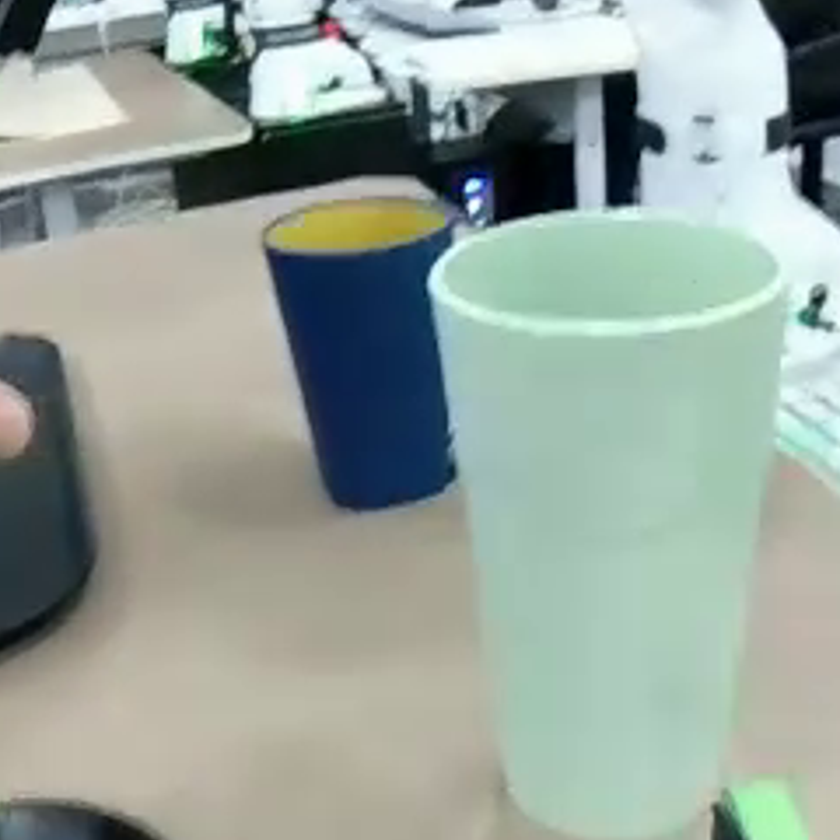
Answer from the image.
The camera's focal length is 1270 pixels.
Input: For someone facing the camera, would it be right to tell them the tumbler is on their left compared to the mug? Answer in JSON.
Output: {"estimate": "yes"}
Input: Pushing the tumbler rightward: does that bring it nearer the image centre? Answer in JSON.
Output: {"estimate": "no"}
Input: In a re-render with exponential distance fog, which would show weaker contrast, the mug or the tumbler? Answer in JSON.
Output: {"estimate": "the mug"}
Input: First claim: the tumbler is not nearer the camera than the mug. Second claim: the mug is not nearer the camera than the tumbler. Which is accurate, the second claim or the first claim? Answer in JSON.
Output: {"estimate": "the second claim"}
